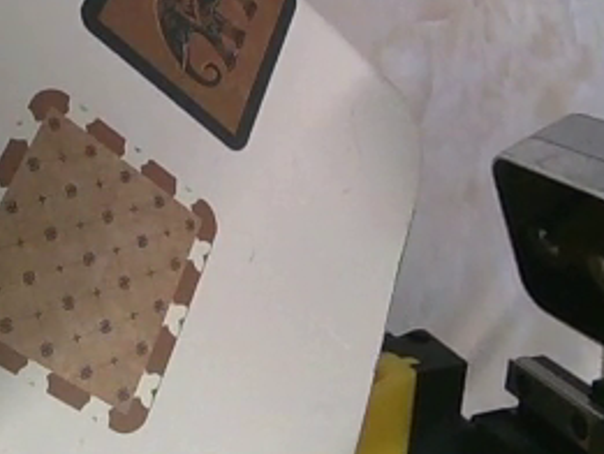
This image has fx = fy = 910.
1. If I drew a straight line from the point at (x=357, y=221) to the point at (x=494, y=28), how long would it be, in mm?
242 mm
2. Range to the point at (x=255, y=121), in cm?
16.3 cm
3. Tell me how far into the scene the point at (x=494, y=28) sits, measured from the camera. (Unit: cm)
39.6 cm
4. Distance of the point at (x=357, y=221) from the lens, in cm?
18.1 cm
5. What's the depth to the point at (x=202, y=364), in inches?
5.8 in
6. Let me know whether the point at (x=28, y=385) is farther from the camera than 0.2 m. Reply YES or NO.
NO
